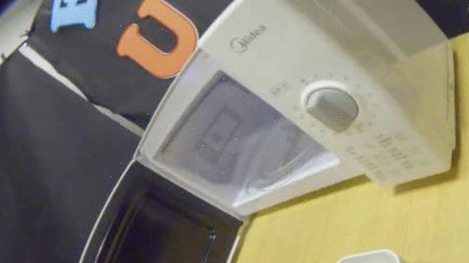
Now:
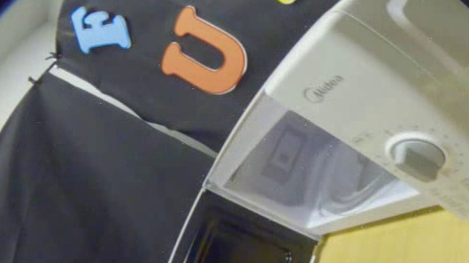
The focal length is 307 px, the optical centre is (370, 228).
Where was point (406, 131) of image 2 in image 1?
[321, 80]
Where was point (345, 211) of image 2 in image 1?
[269, 186]
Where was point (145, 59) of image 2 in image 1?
[104, 39]
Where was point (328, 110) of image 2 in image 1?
[250, 62]
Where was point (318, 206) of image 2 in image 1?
[245, 186]
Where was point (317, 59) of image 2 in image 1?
[246, 10]
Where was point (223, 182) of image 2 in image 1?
[152, 154]
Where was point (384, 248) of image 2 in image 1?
[304, 223]
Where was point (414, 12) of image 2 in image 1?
out of view
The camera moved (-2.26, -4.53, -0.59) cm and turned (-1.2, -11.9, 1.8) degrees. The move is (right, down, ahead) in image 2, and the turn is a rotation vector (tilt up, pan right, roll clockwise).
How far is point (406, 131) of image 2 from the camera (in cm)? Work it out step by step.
In image 1: (321, 80)
Lens distortion: too large to triangulate
Depth by eye: about 19.5 cm
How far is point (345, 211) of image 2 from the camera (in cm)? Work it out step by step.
In image 1: (269, 186)
Lens distortion: too large to triangulate
Depth by eye: about 44.6 cm
